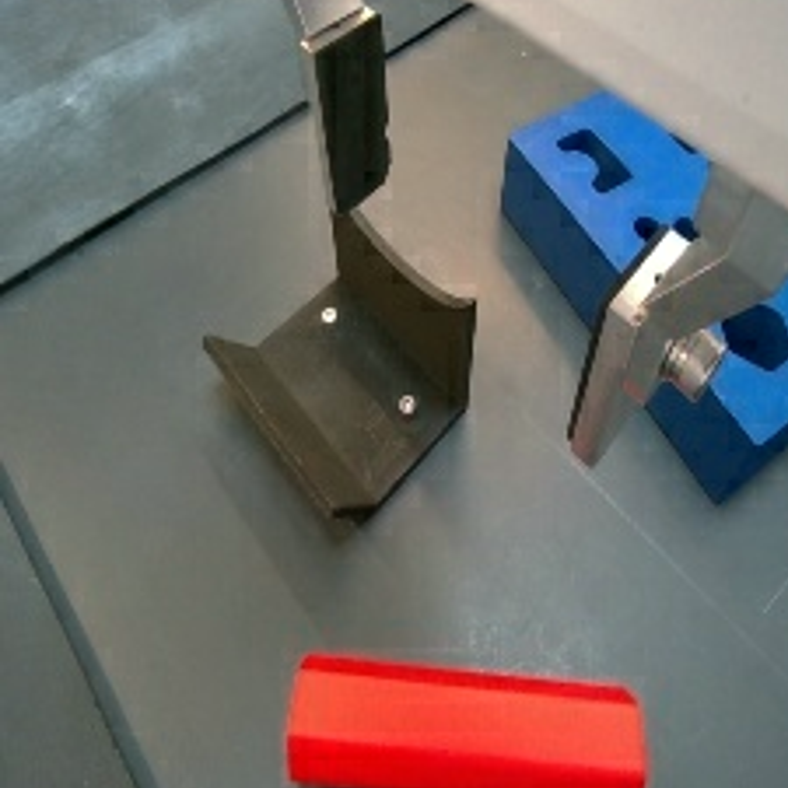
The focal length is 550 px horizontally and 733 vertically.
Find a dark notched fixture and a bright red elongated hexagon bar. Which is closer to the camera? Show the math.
Dark notched fixture: at (344, 383), depth ~ 34.4 cm
Bright red elongated hexagon bar: at (467, 730), depth ~ 22.9 cm
Comparison: 22.9 < 34.4
Answer: bright red elongated hexagon bar
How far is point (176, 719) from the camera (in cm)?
26.1
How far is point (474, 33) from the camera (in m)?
0.552
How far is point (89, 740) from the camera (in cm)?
24.3
